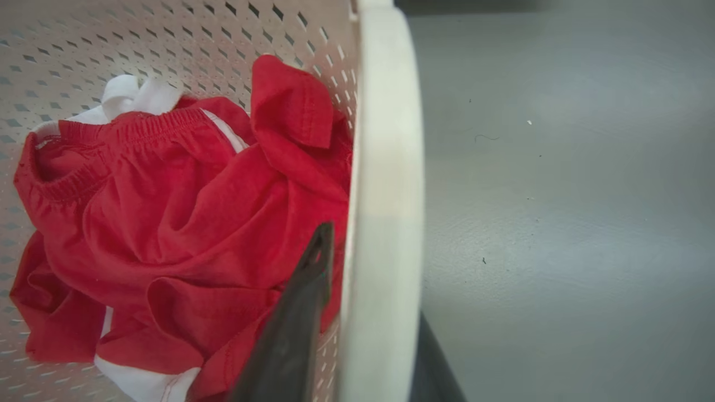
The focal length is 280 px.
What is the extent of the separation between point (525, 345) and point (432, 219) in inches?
3.91

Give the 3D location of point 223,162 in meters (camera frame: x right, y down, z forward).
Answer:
(-0.075, -0.034, 0.153)

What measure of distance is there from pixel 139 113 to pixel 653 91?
0.333 metres

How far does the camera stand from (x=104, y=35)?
0.505 ft

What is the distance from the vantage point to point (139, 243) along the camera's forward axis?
0.144 m

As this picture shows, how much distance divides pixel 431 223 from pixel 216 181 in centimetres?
13.3

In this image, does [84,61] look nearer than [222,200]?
No

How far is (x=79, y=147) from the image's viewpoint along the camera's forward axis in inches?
6.88

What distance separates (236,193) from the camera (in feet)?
0.476

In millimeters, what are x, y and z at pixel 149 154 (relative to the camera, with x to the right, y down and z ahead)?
(-115, -38, 149)

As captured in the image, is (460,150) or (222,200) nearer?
(222,200)

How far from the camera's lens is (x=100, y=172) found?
0.165 m

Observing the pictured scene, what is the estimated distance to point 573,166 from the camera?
0.176 metres

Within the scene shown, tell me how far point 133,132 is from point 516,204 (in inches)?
9.27

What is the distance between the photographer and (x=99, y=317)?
170 millimetres

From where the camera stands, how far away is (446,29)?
196 millimetres

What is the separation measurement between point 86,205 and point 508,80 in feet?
0.949

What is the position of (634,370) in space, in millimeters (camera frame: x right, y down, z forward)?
(170, 91, 159)

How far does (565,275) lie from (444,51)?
17.3 centimetres

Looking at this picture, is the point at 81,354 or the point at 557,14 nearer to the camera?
the point at 81,354

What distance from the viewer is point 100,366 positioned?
14.5 cm
